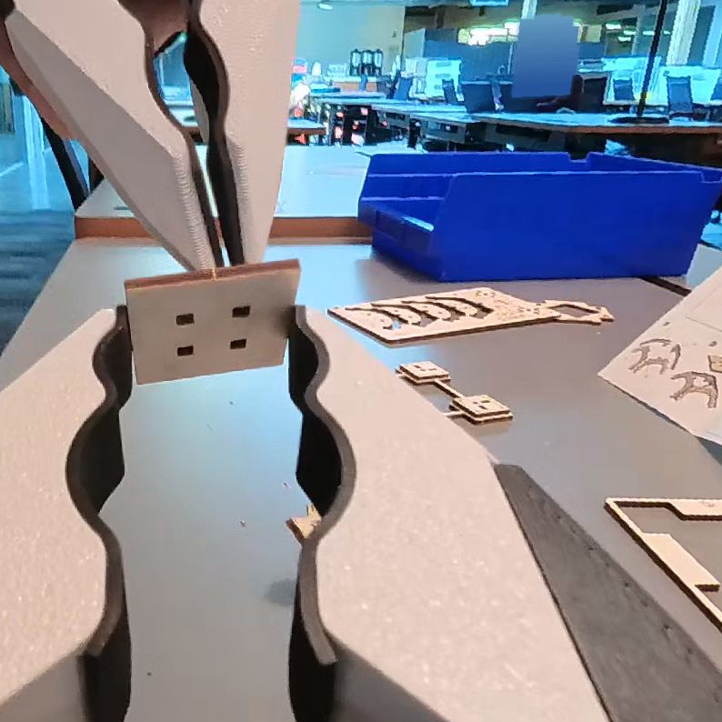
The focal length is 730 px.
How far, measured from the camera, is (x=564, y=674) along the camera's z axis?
73 millimetres

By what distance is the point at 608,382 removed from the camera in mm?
513

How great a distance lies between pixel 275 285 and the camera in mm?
135

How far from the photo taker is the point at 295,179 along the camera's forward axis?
4.191 feet

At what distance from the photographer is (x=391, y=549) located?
83mm

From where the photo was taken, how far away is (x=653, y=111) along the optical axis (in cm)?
424.1

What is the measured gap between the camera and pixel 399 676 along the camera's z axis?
0.069 metres

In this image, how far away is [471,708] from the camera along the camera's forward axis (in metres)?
0.068

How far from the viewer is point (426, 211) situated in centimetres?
90.2

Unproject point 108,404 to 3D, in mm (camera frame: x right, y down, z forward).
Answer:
(-37, 6, 99)
